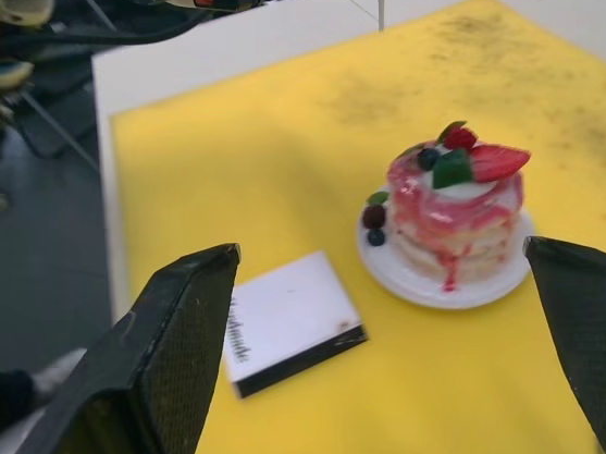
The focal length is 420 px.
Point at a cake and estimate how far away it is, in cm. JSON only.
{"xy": [448, 217], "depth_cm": 23.2}
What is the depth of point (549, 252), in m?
0.09
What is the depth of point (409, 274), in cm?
27.4
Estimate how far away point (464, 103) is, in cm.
42.4
